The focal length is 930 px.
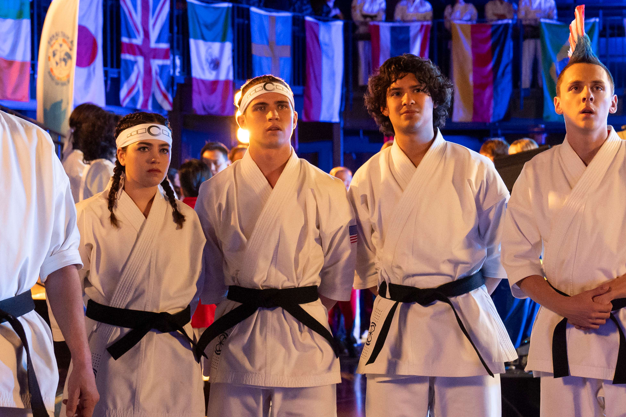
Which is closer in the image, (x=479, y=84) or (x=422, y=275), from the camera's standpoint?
(x=422, y=275)

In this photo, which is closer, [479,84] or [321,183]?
[321,183]

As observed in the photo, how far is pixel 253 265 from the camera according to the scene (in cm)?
304

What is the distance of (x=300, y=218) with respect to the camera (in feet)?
10.1

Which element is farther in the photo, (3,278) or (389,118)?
(389,118)

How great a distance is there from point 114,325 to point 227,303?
1.22 ft

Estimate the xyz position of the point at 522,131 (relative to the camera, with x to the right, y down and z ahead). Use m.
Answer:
(2.89, -1.07, 12.72)

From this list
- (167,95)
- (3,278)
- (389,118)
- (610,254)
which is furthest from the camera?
(167,95)

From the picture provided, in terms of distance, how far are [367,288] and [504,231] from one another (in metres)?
0.55

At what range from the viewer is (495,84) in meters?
11.5

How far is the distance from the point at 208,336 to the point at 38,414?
2.87 ft

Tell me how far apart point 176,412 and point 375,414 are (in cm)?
64

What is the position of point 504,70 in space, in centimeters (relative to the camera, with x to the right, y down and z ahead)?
(240, -172, 1151)

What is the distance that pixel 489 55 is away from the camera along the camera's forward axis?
1150cm

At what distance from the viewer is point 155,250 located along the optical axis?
3.02 meters

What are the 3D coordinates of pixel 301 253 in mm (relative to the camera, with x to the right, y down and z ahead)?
(-38, 148, 3065)

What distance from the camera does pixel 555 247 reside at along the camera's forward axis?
2862 mm

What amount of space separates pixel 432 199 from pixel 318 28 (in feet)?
28.5

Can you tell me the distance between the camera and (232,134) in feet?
40.9

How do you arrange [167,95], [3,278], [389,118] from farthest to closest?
[167,95], [389,118], [3,278]

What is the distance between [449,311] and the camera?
9.83ft

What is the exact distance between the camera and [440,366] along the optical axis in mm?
2956

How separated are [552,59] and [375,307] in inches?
351
